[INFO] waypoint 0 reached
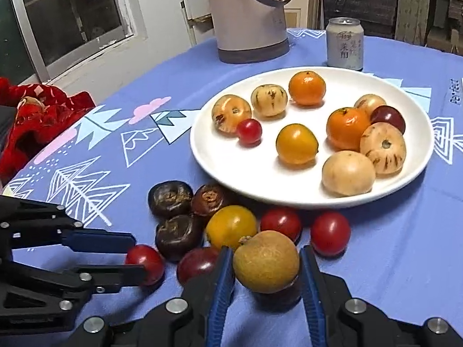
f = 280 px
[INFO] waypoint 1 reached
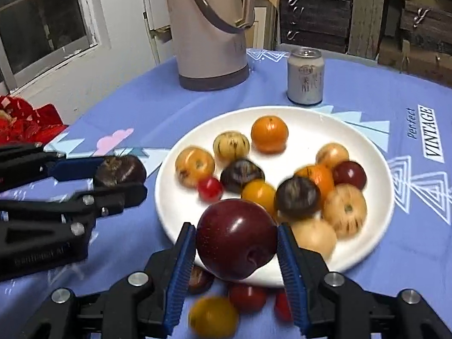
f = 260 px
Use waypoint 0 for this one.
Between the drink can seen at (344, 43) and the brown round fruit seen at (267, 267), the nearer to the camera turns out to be the brown round fruit.
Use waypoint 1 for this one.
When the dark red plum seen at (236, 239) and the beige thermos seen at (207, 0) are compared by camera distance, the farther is the beige thermos.
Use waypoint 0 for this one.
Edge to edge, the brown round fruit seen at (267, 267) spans twenty-nine millimetres.
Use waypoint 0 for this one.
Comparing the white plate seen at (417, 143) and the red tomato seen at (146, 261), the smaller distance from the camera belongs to the red tomato.
